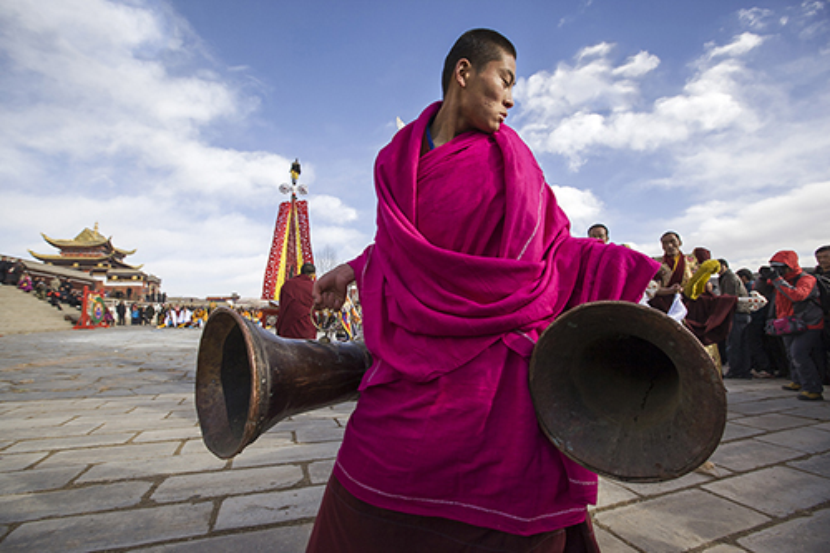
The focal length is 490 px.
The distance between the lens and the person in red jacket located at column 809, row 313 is 466 centimetres.
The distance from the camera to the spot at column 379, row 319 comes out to 138 centimetres.
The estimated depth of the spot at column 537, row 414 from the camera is 122 centimetres.
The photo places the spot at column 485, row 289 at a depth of 126 centimetres.
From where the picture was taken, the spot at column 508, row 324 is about 124 centimetres away.
